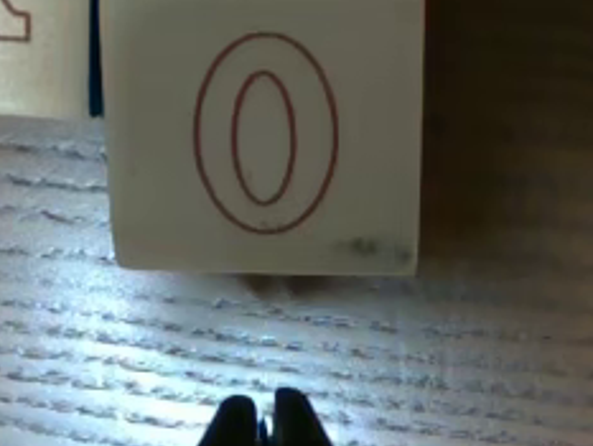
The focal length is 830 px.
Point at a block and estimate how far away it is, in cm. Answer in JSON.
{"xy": [260, 52], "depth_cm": 7.5}
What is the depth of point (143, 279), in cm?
11.4
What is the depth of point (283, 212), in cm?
7.8
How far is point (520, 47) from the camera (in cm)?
10.2
